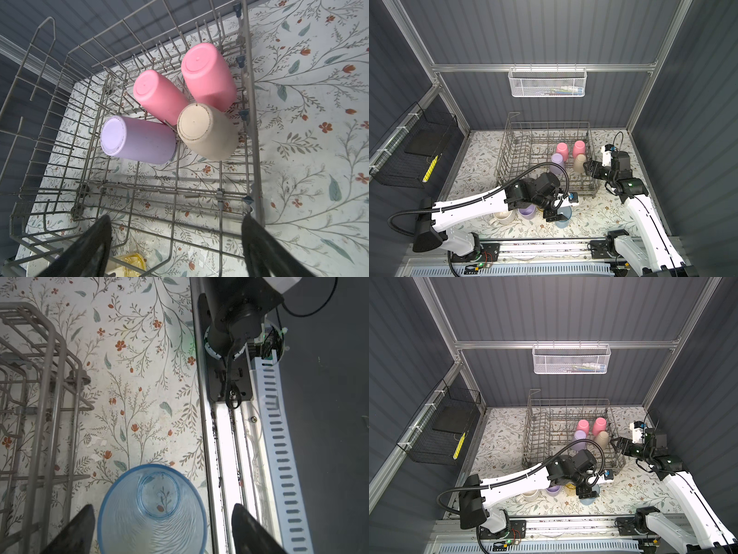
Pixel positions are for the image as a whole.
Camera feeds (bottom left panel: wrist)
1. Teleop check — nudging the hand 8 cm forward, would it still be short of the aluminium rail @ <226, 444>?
yep
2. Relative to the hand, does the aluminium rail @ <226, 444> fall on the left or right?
Right, no doubt.
